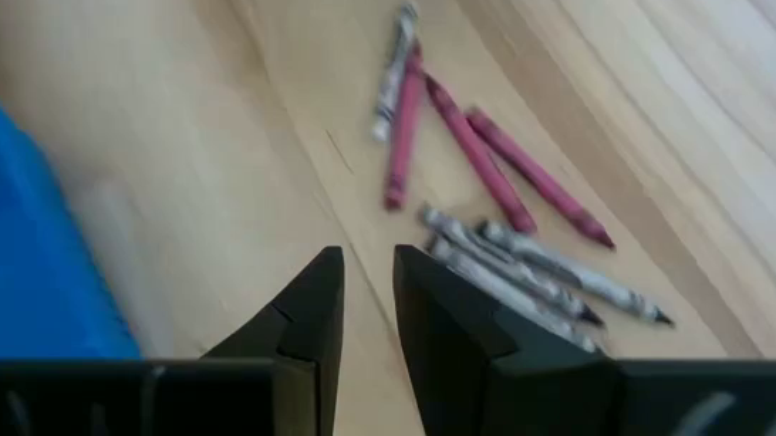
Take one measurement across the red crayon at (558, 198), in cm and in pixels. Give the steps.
Real span ≈ 9.0 cm
Endpoints: (468, 112), (611, 248)
Span in the image = √((611 − 468)² + (248 − 112)²) = 197 px
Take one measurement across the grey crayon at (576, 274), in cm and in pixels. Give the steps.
Real span ≈ 9.1 cm
Endpoints: (481, 227), (673, 323)
Span in the image = √((673 − 481)² + (323 − 227)²) = 215 px
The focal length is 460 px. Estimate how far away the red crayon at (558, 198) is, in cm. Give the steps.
Depth = focal length × real span ÷ span in the image = 460 × 9.0 ÷ 197 = 21.0 cm
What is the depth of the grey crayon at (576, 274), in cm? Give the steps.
Depth = focal length × real span ÷ span in the image = 460 × 9.1 ÷ 215 = 19.5 cm
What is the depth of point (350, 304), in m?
0.205
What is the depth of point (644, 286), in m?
0.206
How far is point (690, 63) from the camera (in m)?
0.240
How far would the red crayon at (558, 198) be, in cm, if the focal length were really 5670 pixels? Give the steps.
Depth = focal length × real span ÷ span in the image = 5670 × 9.0 ÷ 197 = 259.0 cm
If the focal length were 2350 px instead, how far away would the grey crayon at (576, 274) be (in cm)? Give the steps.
Depth = focal length × real span ÷ span in the image = 2350 × 9.1 ÷ 215 = 99.5 cm
